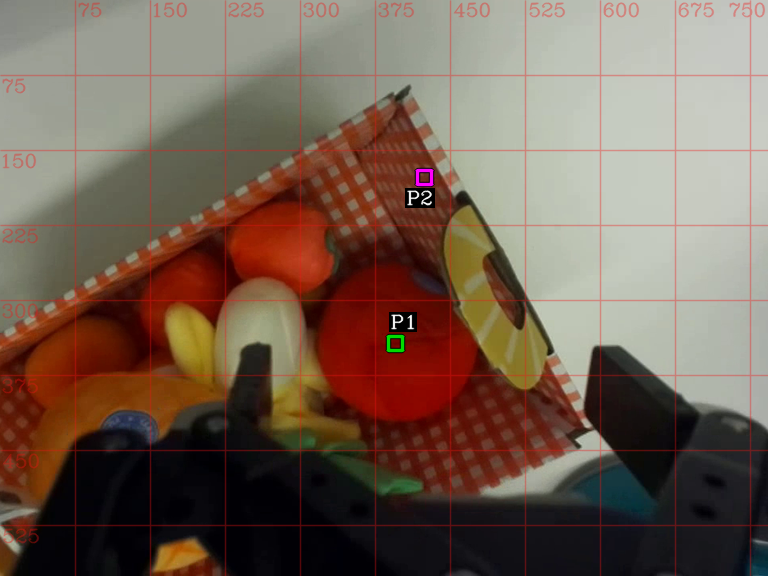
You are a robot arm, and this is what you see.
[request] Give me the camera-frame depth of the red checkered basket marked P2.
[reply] Approximately 249 mm.
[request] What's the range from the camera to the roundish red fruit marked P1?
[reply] Maybe 279 mm.
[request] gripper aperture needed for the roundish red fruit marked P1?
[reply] My estimate is 79 mm.
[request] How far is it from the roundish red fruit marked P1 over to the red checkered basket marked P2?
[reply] Approximately 80 mm.
